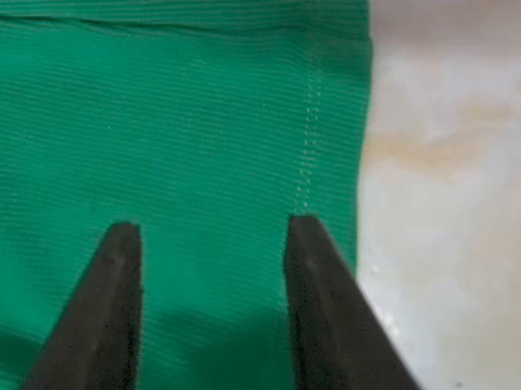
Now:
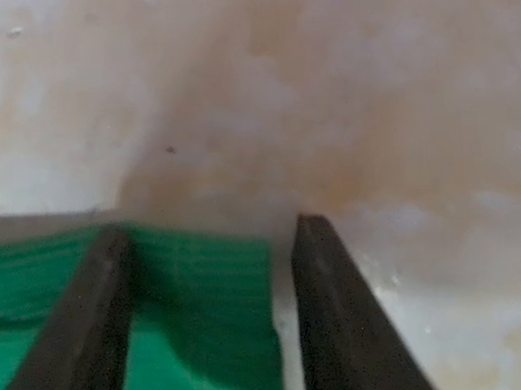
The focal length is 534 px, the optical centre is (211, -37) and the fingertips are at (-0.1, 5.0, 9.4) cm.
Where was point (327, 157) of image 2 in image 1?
out of view
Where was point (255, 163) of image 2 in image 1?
out of view
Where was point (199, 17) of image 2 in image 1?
out of view
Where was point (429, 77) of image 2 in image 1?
out of view
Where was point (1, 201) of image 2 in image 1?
out of view
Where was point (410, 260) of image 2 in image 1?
[455, 21]
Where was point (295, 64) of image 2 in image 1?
out of view
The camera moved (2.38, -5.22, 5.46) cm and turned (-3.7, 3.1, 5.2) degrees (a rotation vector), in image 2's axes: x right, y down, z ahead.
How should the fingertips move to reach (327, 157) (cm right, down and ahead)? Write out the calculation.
Same point in image 1: out of view, so can't triangulate
Depth ≈ 9.7 cm
Right of the camera ≈ 2.1 cm
Down from the camera ≈ 3.3 cm
From the fingertips = (right, down, depth) − fingertips = (2.1, 3.3, 9.7) − (-0.1, 5.0, 9.4) = (2.2, -1.7, 0.3) cm
Between the fingers? maybe
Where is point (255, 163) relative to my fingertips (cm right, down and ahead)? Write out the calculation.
Same point in image 1: out of view, so can't triangulate
Depth ≈ 9.8 cm
Right of the camera ≈ 0.8 cm
Down from the camera ≈ 3.4 cm
From the fingertips = (right, down, depth) − fingertips = (0.8, 3.4, 9.8) − (-0.1, 5.0, 9.4) = (0.9, -1.6, 0.4) cm
Between the fingers? maybe
